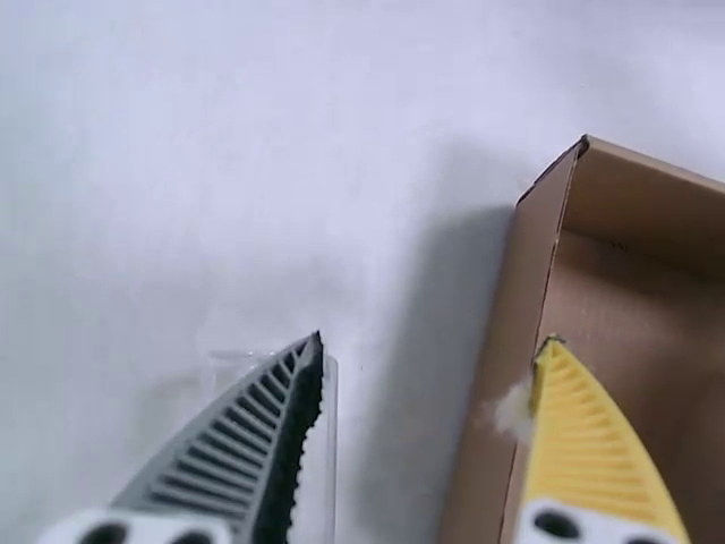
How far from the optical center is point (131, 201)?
7.56 inches

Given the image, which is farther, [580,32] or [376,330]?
[580,32]

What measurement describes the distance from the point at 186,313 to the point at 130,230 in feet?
0.12

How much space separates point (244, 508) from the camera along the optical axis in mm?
80

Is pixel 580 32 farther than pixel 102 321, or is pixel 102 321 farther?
pixel 580 32

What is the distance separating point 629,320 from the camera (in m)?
0.21

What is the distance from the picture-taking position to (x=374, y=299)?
0.633 ft

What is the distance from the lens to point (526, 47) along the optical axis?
248 mm

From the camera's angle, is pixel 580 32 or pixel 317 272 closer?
pixel 317 272

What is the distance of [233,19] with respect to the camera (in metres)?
0.23

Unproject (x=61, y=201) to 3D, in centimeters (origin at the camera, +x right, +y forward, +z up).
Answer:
(-11.1, 18.8, 2.7)

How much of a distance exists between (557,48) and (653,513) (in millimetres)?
232

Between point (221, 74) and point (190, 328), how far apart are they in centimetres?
11.0

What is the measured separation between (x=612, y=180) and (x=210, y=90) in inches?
6.38

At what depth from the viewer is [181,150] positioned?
0.664 feet

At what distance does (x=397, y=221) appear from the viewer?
20.6cm

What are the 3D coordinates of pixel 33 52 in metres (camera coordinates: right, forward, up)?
(-0.134, 0.208, 0.090)

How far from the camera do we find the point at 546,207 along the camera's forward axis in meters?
0.17

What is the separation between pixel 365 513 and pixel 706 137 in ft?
0.76

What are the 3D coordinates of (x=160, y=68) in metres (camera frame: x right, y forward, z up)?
(-0.085, 0.214, 0.085)

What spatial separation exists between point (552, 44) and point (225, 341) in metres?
0.21
